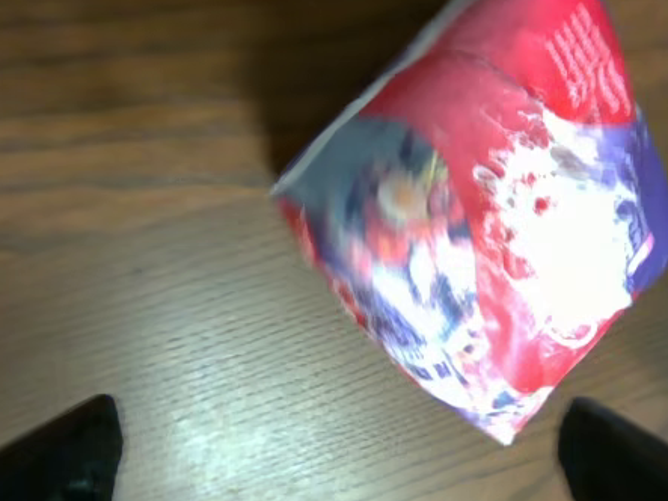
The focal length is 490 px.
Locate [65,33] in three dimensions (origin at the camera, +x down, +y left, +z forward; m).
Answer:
(-0.072, 0.089, 0.162)

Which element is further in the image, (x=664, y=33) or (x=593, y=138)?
(x=664, y=33)

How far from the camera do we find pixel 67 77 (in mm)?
165

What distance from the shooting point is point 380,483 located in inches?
9.45

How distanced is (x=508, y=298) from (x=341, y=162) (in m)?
0.061

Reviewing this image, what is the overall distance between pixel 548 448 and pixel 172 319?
210mm

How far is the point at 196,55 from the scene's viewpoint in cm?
17.4

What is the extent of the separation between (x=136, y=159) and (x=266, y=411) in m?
0.117

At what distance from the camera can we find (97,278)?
0.183 metres

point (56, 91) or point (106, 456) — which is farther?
point (56, 91)

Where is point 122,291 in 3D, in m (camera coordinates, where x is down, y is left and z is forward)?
(0.016, 0.080, 0.186)

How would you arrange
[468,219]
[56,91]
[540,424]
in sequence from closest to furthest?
[468,219]
[56,91]
[540,424]

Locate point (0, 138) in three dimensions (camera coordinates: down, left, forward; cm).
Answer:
(-3.8, 11.2, 16.4)

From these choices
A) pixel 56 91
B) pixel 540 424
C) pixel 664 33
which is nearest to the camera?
pixel 56 91

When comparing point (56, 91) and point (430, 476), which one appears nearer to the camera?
point (56, 91)

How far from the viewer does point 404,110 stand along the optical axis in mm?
132

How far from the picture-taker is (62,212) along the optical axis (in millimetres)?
174

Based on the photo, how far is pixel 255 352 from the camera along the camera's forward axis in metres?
0.207

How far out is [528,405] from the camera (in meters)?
0.153

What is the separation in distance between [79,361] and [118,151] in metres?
0.082

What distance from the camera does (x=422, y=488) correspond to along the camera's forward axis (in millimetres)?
248

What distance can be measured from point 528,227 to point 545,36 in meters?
0.053

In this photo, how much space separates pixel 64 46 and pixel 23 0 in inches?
0.67
